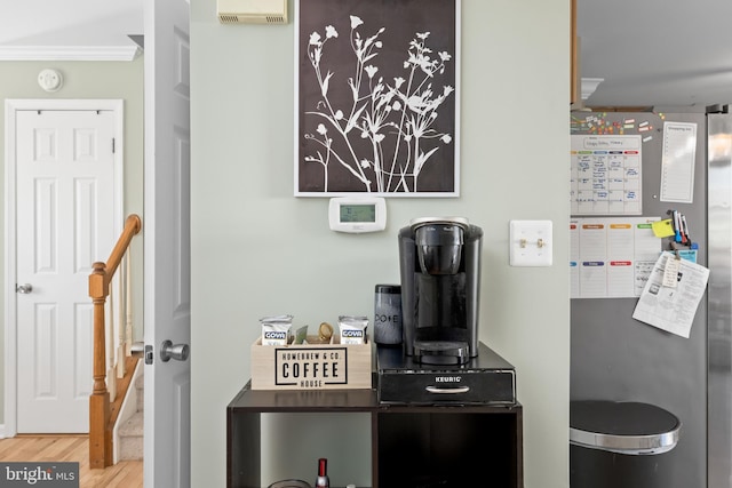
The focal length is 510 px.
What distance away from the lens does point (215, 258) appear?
151 centimetres

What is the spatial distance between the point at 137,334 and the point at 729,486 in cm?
340

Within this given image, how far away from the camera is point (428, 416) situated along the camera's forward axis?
1.48 metres

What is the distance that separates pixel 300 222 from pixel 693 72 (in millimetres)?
4109

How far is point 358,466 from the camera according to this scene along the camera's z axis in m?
1.52

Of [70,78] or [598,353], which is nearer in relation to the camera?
[598,353]

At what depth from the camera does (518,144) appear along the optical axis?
4.98ft

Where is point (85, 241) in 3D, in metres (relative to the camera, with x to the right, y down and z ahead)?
(-1.97, -0.02, 3.59)

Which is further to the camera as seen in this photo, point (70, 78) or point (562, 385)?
point (70, 78)

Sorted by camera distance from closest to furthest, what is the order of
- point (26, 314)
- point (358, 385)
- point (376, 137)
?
1. point (358, 385)
2. point (376, 137)
3. point (26, 314)

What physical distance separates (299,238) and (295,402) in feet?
1.73

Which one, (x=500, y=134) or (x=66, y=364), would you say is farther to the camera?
(x=66, y=364)

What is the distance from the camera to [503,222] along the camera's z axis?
4.99 feet

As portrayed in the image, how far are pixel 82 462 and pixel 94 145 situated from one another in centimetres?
208

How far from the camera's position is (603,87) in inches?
178

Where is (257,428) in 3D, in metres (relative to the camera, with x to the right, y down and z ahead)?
(-0.30, 0.52, 1.43)

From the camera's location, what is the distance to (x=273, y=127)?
1512mm

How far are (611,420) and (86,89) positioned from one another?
374cm

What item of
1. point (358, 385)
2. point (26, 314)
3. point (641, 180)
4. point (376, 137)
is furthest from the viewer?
point (26, 314)

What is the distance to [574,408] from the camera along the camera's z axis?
1.80m

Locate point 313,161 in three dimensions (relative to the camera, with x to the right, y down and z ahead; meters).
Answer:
(-0.15, -0.24, 1.49)

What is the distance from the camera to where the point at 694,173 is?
1848 mm

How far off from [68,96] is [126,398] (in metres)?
2.12
